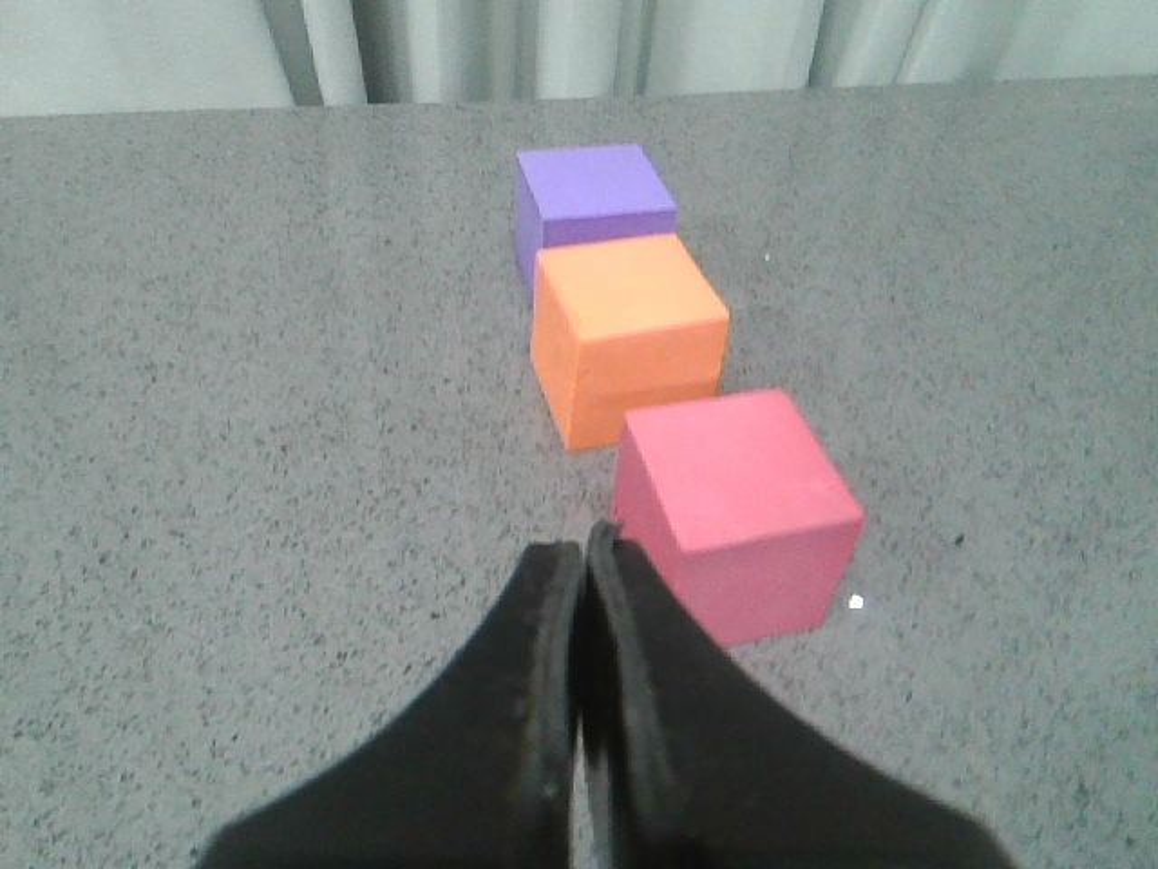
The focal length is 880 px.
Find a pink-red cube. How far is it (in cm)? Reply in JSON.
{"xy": [733, 509], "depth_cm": 26.3}
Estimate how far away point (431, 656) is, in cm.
28.8
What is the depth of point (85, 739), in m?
0.264
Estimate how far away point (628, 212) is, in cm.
38.3
